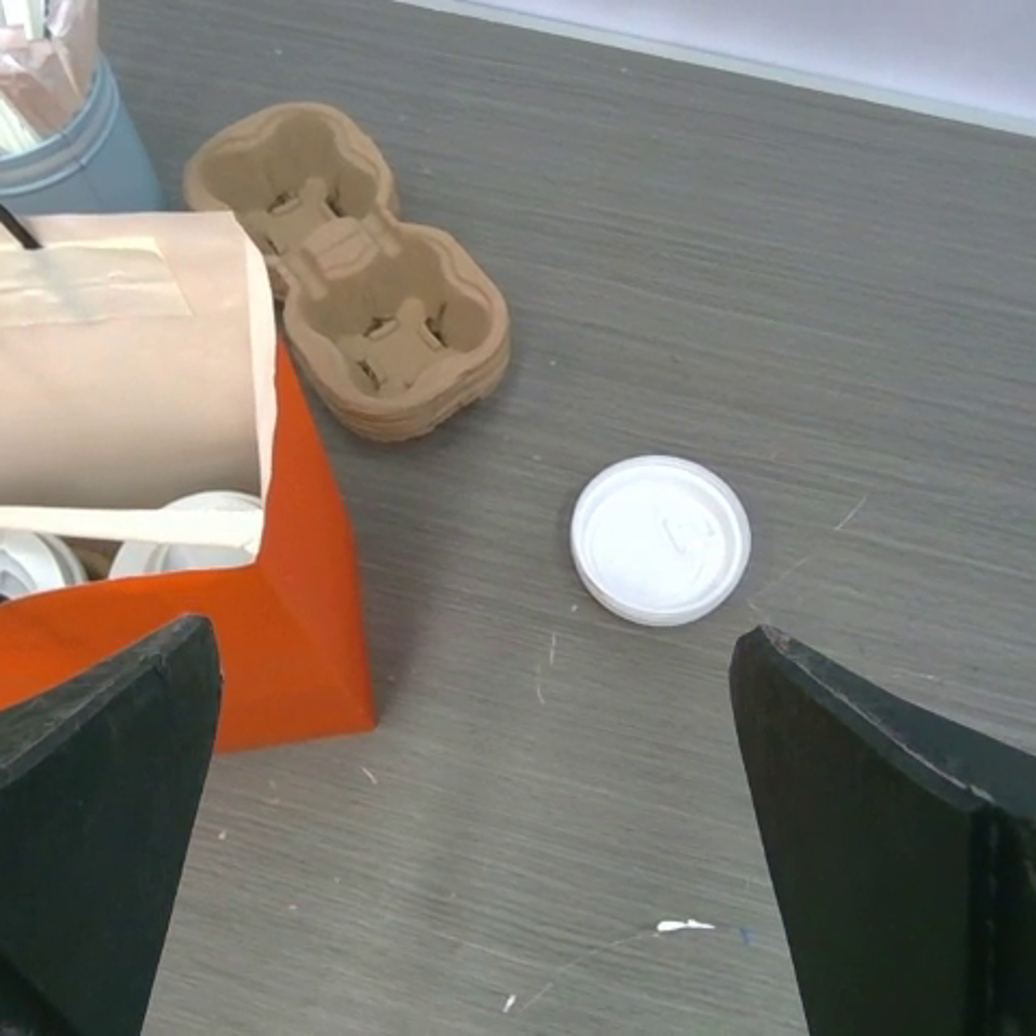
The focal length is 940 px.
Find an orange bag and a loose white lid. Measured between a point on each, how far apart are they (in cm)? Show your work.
Orange bag: at (18, 670), depth ≈ 27.7 cm
Loose white lid: at (663, 540), depth ≈ 49.6 cm
Difference across the image ≈ 23.5 cm
Depth difference = 49.6 - 27.7 = 21.9 cm
Distance = √(difference across the image² + depth difference²) = √(23.5² + 21.9²) = 32.1 cm
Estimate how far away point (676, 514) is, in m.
0.499
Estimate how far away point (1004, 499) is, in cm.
53.1
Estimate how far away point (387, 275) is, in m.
0.514
